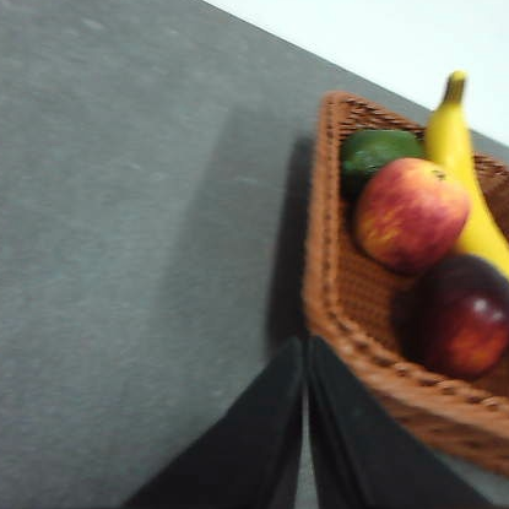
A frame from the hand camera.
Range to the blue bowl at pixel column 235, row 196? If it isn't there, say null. null
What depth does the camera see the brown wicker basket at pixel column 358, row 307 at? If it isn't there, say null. 32.7cm
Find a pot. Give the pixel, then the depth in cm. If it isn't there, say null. null
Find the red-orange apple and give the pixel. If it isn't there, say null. column 410, row 214
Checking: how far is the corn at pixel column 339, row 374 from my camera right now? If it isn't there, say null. null
